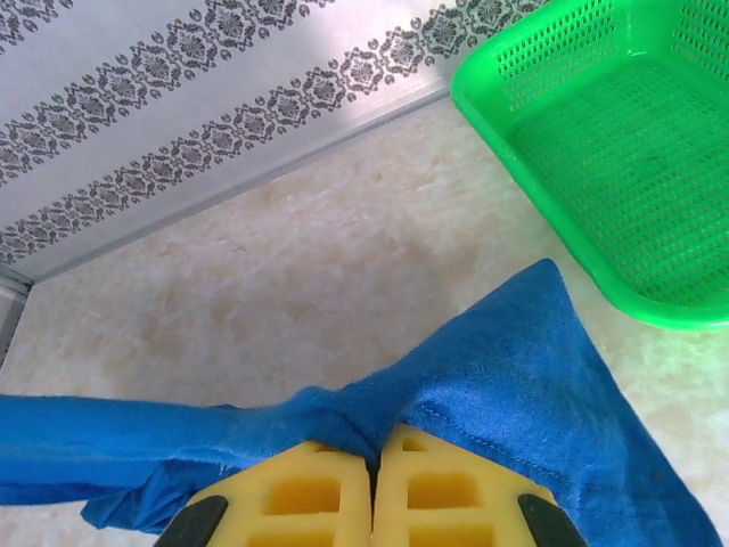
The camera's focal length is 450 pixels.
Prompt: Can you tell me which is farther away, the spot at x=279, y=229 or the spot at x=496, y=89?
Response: the spot at x=279, y=229

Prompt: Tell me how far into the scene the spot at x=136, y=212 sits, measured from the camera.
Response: about 79.0 centimetres

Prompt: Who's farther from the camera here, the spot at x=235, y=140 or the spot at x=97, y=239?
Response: the spot at x=97, y=239

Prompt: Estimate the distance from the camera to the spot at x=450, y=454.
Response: about 7.6 centimetres

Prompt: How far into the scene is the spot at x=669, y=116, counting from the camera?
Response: about 45.4 centimetres

